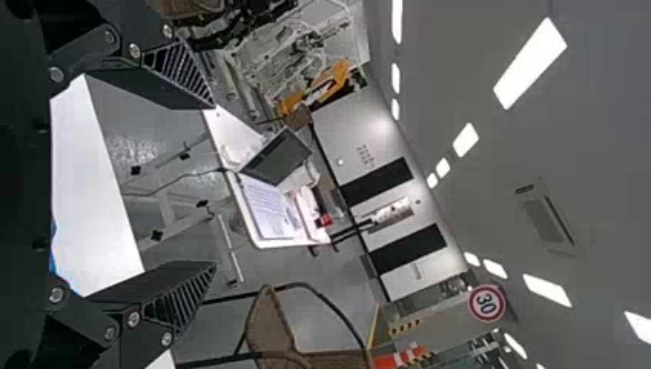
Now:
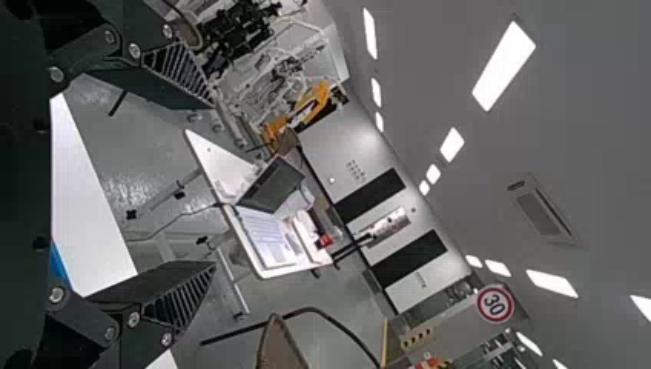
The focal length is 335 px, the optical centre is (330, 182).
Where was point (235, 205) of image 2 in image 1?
[238, 172]
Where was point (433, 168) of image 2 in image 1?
[443, 162]
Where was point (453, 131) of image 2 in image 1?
[469, 126]
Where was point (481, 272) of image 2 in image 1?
[477, 271]
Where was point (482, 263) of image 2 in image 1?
[480, 262]
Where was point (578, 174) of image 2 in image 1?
[590, 184]
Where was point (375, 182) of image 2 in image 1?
[383, 169]
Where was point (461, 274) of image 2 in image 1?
[457, 270]
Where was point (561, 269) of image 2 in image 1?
[558, 277]
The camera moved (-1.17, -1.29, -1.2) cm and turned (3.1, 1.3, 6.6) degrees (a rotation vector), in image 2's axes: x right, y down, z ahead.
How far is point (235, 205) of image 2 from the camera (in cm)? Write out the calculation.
In image 1: (238, 172)
Lens distortion: small
Corrected for the turn = (238, 172) rotated by (-3.1, -1.3, -6.6) degrees = (230, 201)
Shift in x = 230 − 235 = -5 px, too small to triangulate
Estimated depth ≈ 112.8 cm
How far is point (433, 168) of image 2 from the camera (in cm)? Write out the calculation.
In image 1: (443, 162)
Lens distortion: small
Corrected for the turn = (443, 162) rotated by (-3.1, -1.3, -6.6) degrees = (432, 168)
Shift in x = 432 − 433 = -1 px, too small to triangulate
Estimated depth ≈ 706.1 cm
